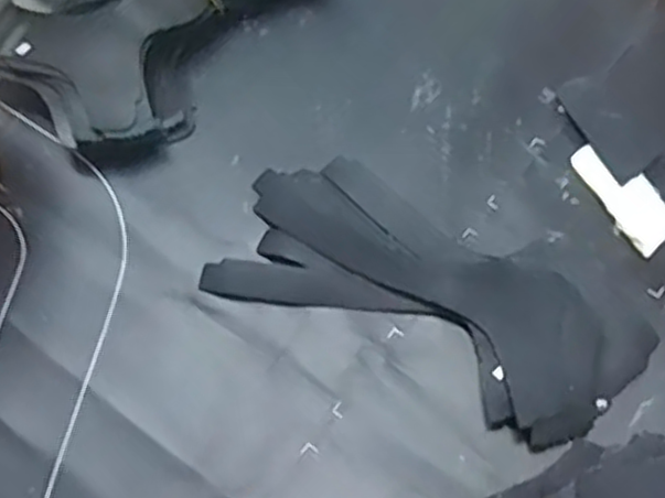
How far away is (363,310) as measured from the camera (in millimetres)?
407

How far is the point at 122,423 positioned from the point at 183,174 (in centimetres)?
14.1

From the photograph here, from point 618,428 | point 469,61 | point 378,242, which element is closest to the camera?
point 618,428

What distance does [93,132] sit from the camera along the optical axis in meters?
0.440

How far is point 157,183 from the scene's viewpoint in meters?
0.449

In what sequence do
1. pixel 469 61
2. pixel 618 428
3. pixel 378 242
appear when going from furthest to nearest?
pixel 469 61, pixel 378 242, pixel 618 428

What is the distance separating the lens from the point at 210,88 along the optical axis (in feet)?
1.582

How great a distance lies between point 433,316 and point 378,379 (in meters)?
0.042

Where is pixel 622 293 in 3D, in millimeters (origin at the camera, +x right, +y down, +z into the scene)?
(146, 23, 403)

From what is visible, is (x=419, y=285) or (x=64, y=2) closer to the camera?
(x=419, y=285)

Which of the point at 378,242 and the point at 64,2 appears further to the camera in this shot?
the point at 64,2

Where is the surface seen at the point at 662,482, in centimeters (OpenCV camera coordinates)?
(14.4, 10.2, 34.8)

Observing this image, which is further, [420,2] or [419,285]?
[420,2]

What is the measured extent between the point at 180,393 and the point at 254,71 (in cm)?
20.4

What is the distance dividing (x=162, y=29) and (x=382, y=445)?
0.870 feet

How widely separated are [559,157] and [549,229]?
0.048 meters

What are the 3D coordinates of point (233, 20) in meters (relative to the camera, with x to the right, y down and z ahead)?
(-0.060, -0.140, 0.496)

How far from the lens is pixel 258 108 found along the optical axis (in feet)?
1.549

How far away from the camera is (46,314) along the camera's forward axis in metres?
0.416

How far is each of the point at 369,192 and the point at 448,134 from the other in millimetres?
63

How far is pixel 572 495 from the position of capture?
1.157ft

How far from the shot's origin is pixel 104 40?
46.6 cm

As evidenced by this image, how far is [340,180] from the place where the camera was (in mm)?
433
